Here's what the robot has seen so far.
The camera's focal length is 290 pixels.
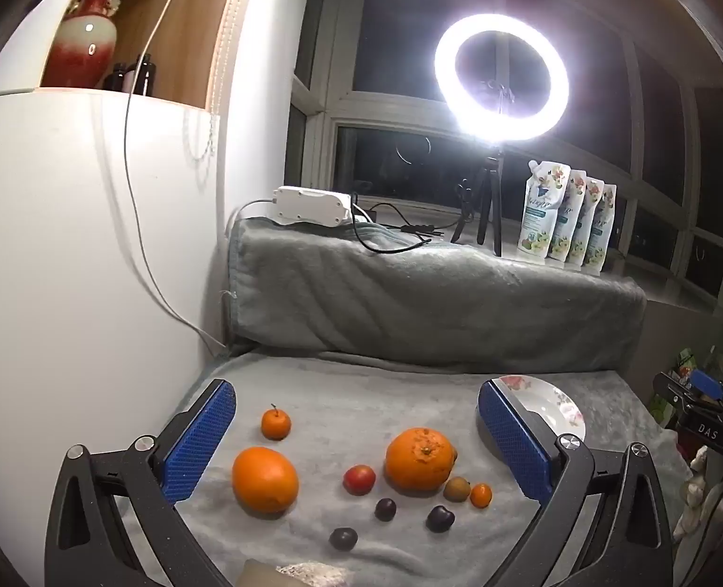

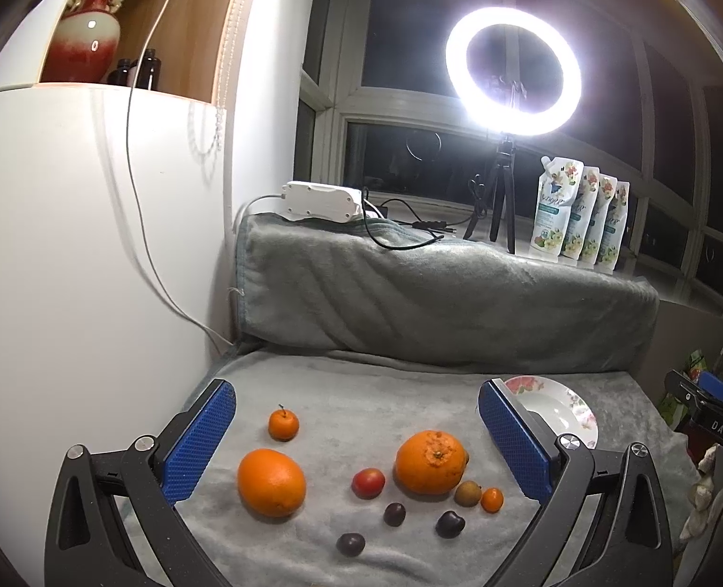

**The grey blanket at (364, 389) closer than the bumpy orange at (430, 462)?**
No

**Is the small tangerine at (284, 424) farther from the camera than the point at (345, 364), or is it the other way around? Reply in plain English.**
Looks like the point at (345, 364).

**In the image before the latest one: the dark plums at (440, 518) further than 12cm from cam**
Yes

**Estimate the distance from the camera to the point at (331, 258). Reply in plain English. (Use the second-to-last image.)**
41.7cm from the camera.

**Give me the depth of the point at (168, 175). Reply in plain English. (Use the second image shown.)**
25.6cm or so.

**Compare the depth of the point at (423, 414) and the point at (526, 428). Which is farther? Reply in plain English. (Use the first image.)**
Probably the point at (423, 414).

